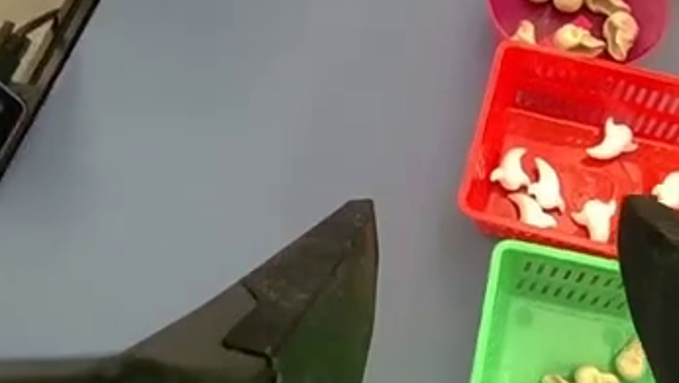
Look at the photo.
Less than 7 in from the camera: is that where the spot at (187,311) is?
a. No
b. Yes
a.
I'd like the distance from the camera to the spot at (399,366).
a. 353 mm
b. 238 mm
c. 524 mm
a.
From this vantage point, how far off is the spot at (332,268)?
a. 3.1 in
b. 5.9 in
a.
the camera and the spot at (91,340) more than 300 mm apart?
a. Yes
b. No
a.
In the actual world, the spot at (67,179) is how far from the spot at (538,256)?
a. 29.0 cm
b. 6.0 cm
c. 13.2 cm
a.
